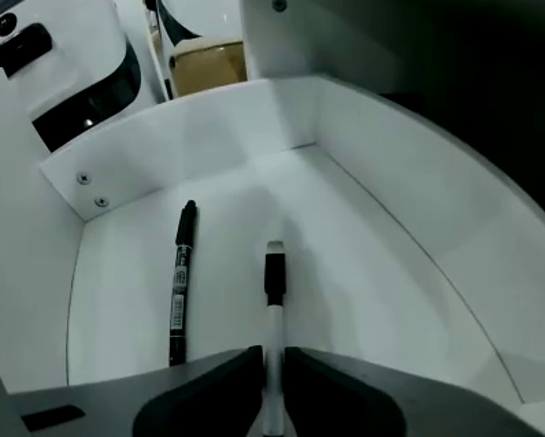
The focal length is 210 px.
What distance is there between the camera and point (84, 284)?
0.14 meters

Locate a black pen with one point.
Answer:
(182, 282)

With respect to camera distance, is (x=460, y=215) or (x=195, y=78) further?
(x=195, y=78)

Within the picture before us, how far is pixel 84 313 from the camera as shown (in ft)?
0.41

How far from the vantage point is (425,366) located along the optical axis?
0.09 metres

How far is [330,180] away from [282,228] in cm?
7.9

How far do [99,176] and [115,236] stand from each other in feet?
0.21

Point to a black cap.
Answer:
(275, 273)

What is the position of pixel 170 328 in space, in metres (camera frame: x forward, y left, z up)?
(0.114, 0.067, -0.070)

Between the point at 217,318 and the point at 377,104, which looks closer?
the point at 217,318

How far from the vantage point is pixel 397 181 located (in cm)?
15.8

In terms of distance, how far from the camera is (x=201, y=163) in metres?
0.22

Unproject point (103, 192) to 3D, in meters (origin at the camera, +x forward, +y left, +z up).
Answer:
(0.185, 0.179, 0.033)

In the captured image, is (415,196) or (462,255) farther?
(415,196)

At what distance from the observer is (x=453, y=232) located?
0.12 m

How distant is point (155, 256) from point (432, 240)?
227 millimetres

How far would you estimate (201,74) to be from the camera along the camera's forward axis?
0.865ft

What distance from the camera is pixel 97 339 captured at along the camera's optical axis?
113mm

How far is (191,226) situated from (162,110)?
11.2cm
